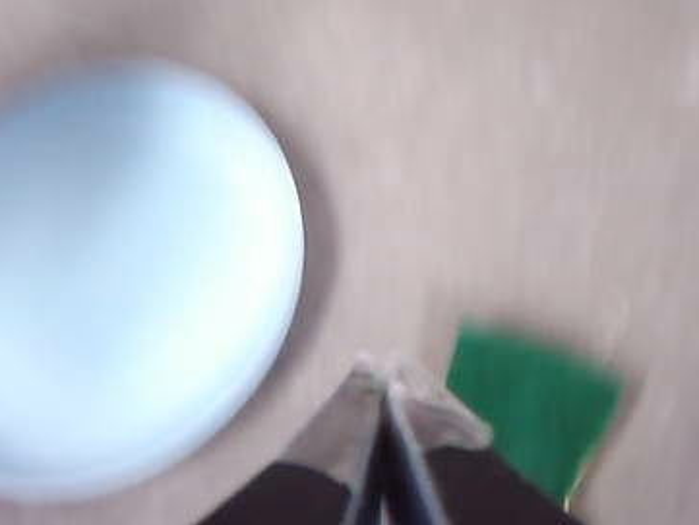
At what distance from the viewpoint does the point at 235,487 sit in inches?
14.85

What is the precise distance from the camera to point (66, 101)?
438 mm

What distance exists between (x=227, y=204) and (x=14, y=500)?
0.158 meters

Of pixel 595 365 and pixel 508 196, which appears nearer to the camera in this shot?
pixel 595 365

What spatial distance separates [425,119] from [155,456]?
20.1 centimetres

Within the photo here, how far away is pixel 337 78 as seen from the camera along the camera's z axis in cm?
44.9

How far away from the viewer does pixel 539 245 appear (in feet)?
1.298

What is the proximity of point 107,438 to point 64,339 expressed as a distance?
53 mm

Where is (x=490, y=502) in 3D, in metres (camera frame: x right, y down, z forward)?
(0.014, 0.024, 0.089)

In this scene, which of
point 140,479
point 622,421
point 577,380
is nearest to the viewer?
point 577,380

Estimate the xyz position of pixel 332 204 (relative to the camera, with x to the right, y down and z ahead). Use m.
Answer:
(-0.008, -0.028, 0.421)

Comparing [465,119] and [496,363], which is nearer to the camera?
[496,363]

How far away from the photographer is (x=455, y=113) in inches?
16.93

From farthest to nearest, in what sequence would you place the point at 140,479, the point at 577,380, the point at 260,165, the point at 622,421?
the point at 260,165, the point at 140,479, the point at 622,421, the point at 577,380

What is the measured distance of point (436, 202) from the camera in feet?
1.354

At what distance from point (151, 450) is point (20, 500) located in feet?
0.208

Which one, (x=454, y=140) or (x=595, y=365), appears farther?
(x=454, y=140)

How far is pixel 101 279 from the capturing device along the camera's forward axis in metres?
0.416

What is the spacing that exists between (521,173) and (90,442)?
228mm

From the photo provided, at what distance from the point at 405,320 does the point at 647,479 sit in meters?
0.119

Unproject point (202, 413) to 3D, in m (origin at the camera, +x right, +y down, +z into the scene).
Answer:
(-0.062, 0.064, 0.378)

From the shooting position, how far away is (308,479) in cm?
9.3

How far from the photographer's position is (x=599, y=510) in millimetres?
349
